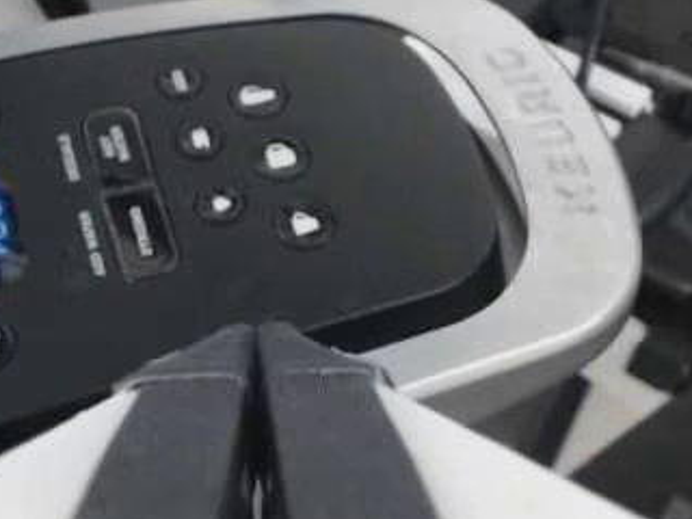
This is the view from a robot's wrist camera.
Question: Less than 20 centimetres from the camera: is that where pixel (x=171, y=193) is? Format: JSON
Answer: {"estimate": false}

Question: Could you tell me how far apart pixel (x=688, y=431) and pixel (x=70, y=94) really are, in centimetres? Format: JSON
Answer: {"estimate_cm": 33.3}

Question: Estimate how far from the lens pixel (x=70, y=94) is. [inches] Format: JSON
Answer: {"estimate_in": 10.3}

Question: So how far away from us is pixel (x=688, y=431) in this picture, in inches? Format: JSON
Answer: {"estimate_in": 20.7}

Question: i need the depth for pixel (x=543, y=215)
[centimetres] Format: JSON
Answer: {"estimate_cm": 25.7}

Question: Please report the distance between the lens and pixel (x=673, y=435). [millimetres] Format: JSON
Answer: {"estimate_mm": 524}

